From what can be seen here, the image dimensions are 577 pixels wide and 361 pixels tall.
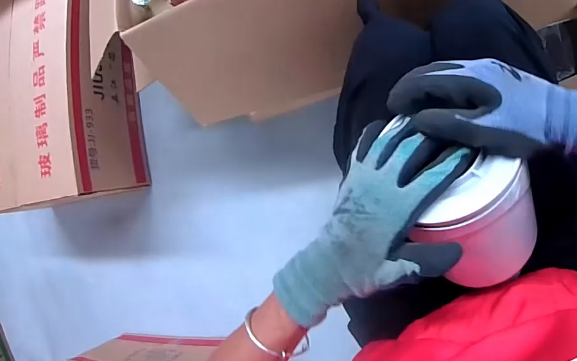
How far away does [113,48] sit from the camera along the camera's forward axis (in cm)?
94.7

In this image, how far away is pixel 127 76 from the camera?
0.987 metres

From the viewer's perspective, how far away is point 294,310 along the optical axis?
0.294m

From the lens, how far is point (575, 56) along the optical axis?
51.2 cm

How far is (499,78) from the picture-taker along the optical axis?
0.243 metres

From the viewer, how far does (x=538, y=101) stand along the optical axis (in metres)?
0.227

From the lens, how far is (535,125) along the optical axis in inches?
9.08

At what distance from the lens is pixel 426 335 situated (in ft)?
1.270

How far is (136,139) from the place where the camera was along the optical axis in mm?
1009
